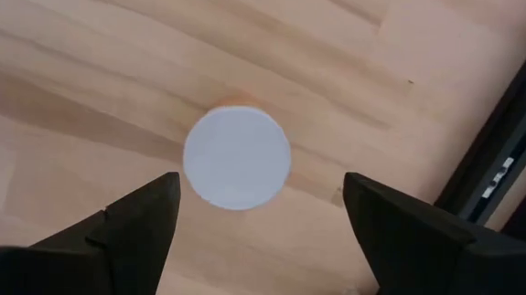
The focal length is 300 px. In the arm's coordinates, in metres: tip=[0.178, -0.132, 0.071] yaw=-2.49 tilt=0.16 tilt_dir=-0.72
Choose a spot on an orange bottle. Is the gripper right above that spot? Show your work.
Orange bottle: pixel (237, 156)
Where the gripper would land: (263, 170)
Gap right in the image: about -0.011 m
Gap up in the image: about 0.006 m
Image right, in the arm's axes = (cos(yaw), sin(yaw)) = (cos(-2.49), sin(-2.49)) = (-0.795, -0.606)
Image up, in the arm's axes = (-sin(yaw), cos(yaw)) = (0.606, -0.795)
Move = gap right * image right + gap up * image up = -0.011 * (-0.795, -0.606) + 0.006 * (0.606, -0.795) = (0.012, 0.002) m
Target = tip + move = (0.178, -0.132) + (0.012, 0.002) = (0.190, -0.130) m
Length of the move = sqrt(0.012^2 + 0.002^2) = 0.012 m
Lined up (within 0.02 m)? 0.012 < 0.02, so yes
